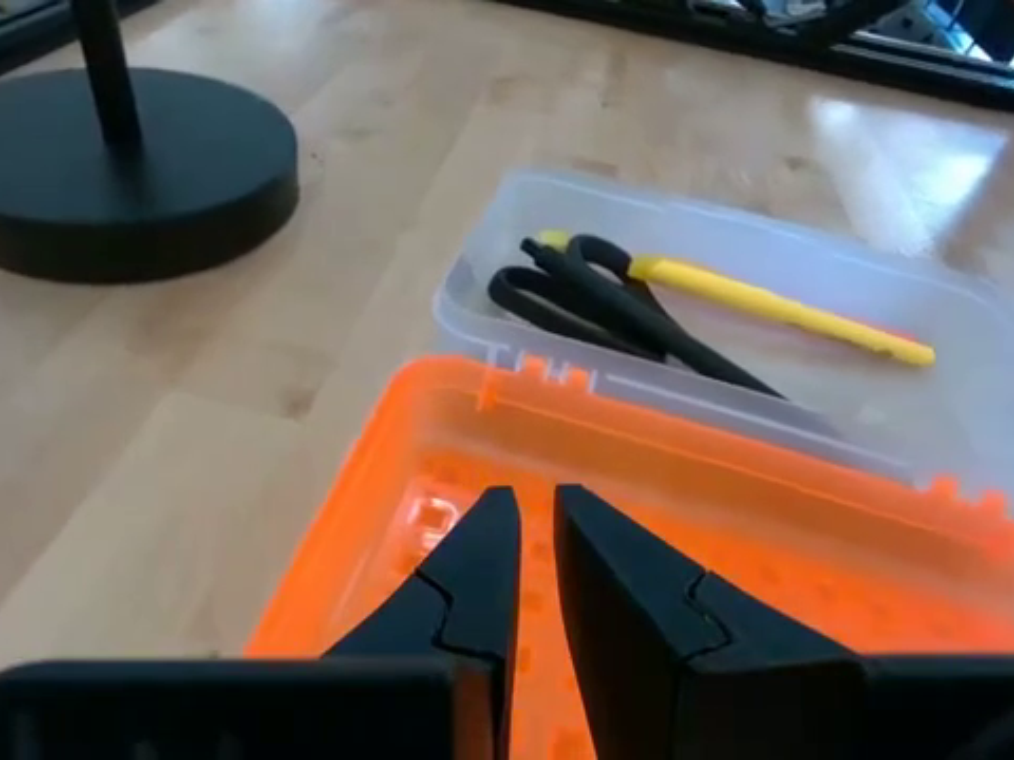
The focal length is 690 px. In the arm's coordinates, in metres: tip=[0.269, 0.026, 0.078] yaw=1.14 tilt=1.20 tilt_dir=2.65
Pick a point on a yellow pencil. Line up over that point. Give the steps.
Yellow pencil: at (662, 271)
Spot straight below the gripper: (452, 733)
Error right in the picture: about 0.084 m
Error up in the picture: about 0.185 m
Picture right, in the arm's axes = (cos(yaw), sin(yaw)) = (cos(1.14), sin(1.14)) = (0.418, 0.909)
Picture up, in the arm's axes = (-sin(yaw), cos(yaw)) = (-0.909, 0.418)
Move = error right * picture right + error up * picture up = 0.084 * (0.418, 0.909) + 0.185 * (-0.909, 0.418) = (-0.133, 0.154) m
Goal = tip + move = (0.269, 0.026) + (-0.133, 0.154) = (0.136, 0.180) m
Length of the move = sqrt((-0.133)^2 + 0.154^2) = 0.203 m
Lined up before moving (within 0.02 m)? 0.203 >= 0.02, so no
